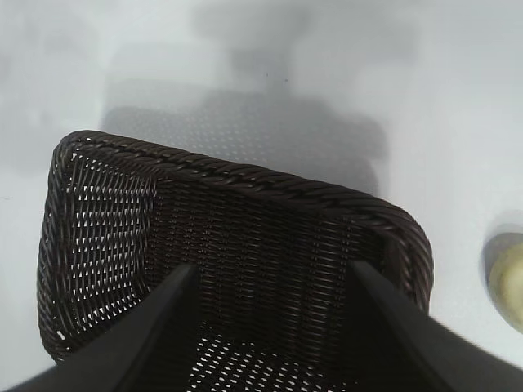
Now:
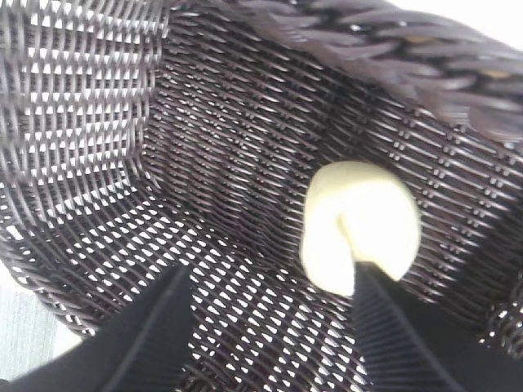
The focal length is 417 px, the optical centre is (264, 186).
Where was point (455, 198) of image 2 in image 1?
[333, 257]
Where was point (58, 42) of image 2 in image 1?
[91, 208]
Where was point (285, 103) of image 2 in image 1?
[227, 220]
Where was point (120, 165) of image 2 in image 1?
[130, 284]
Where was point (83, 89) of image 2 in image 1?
[106, 234]
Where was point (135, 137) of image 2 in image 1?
[138, 263]
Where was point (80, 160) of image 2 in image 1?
[103, 281]
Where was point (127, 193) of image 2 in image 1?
[134, 303]
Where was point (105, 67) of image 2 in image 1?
[119, 219]
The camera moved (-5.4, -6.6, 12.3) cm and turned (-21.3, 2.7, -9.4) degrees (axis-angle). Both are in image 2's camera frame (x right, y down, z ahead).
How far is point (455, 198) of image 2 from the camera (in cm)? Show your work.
Same point in image 1: (333, 257)
Lens distortion: small
With the camera's turn undone = (333, 257) rotated by (21.3, -2.7, 9.4) degrees = (313, 110)
Parallax in x = 313 − 455 = -142 px
Pixels from centre = 313 − 264 = 49 px
Depth = (focal length × move right − pixels from centre × move ahead) / parallax = (417 × (-5.4) − 49 × 12.3) / (-142) = (-2251.8 − 602.7) / (-142) = -2854.5 / (-142) = 20.1 cm
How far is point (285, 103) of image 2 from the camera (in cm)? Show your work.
Same point in image 1: (227, 220)
Lens distortion: small
With the camera's turn undone = (227, 220) rotated by (21.3, -2.7, 9.4) degrees = (213, 53)
Parallax in x = 213 − 285 = -72 px
Pixels from centre = 213 − 264 = -51 px
Depth = (focal length × move right − pixels from centre × move ahead) / parallax = (417 × (-5.4) − (-51) × 12.3) / (-72) = (-2251.8 − (-627.3)) / (-72) = -1624.5 / (-72) = 22.6 cm
